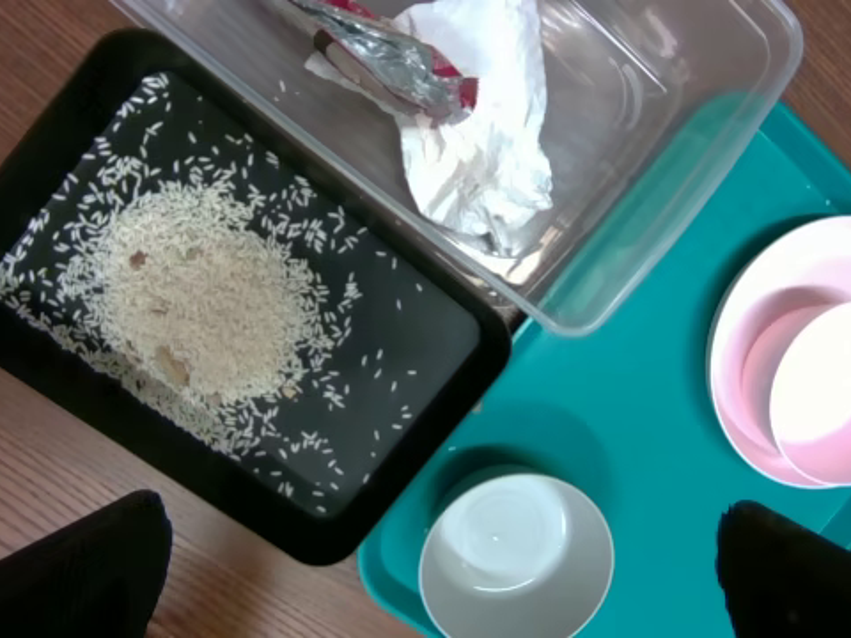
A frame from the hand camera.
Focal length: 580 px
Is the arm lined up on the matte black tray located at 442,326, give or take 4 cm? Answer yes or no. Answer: no
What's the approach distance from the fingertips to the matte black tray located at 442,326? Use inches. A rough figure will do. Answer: 10 in
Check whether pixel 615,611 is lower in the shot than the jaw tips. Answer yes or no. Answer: yes
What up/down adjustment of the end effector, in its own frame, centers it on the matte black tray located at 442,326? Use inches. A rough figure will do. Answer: down 4 in
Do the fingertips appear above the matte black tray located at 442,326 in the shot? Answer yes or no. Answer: no
